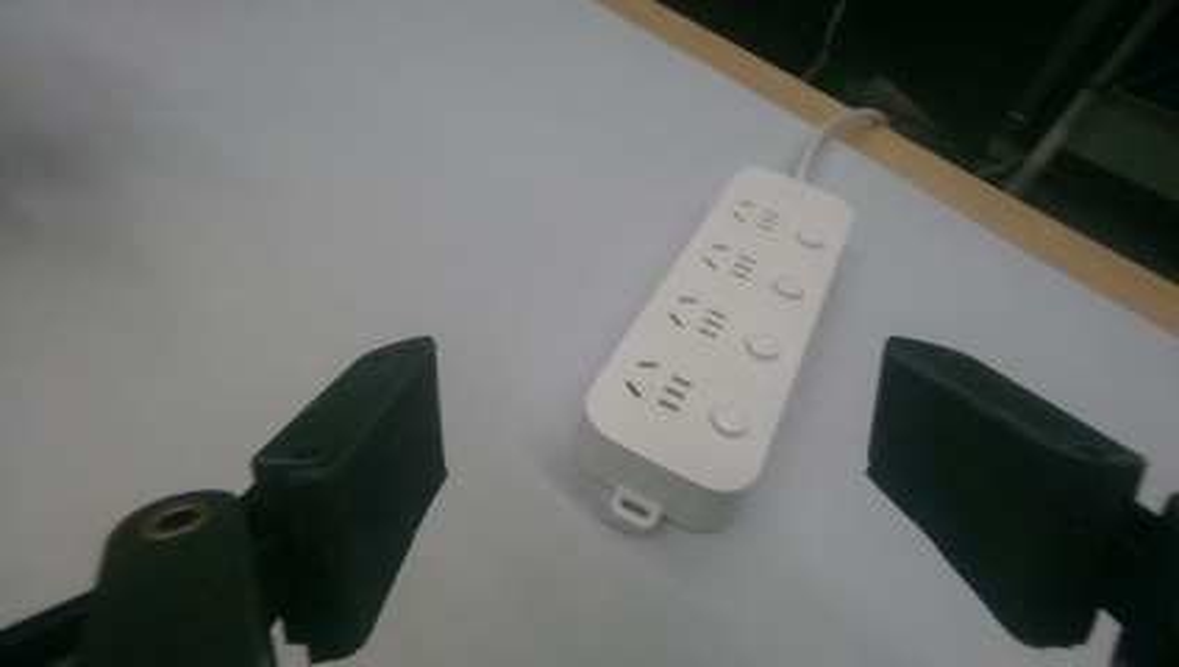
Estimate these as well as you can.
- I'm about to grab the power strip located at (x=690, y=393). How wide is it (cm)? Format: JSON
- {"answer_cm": 6.6}
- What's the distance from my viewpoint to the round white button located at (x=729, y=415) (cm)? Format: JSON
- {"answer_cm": 22.0}
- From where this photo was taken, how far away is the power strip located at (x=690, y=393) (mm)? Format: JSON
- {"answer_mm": 226}
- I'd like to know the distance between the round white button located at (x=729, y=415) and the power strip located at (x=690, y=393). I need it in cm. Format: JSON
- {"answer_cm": 1.6}
